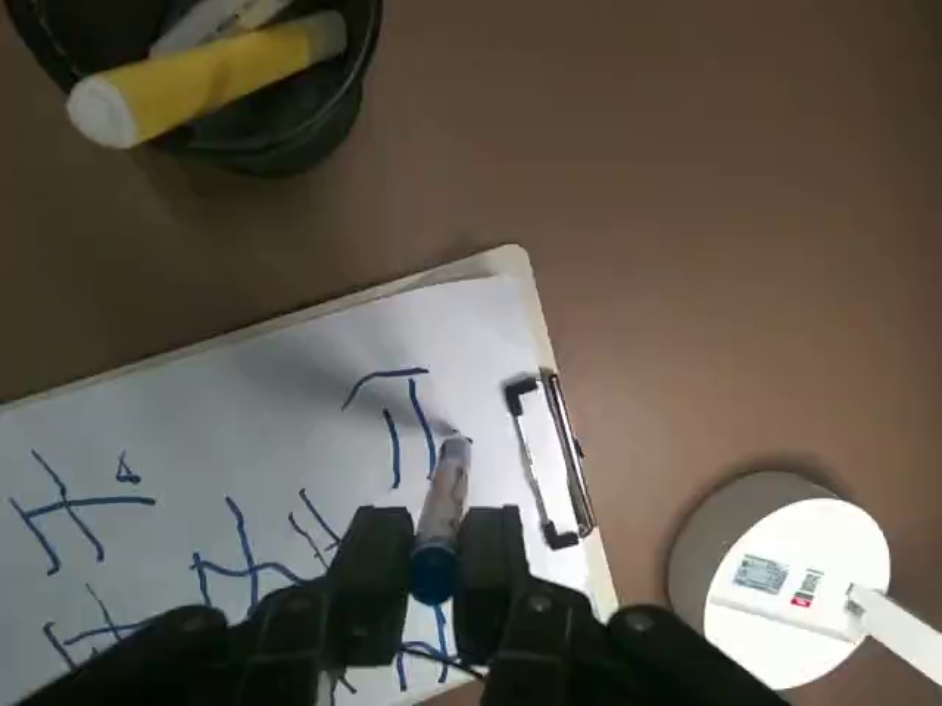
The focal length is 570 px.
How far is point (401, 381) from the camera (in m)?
0.268
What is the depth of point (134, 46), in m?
0.205
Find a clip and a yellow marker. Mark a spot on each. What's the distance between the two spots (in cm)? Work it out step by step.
Clip: at (539, 459), depth ~ 29.0 cm
Yellow marker: at (208, 74), depth ~ 15.2 cm
Difference across the image ~ 16.5 cm
Depth difference = 29.0 - 15.2 = 13.8 cm
Distance = sqrt(difference across the image**2 + depth difference**2) = sqrt(16.5**2 + 13.8**2) = 21.5 cm
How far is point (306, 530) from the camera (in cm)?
27.4
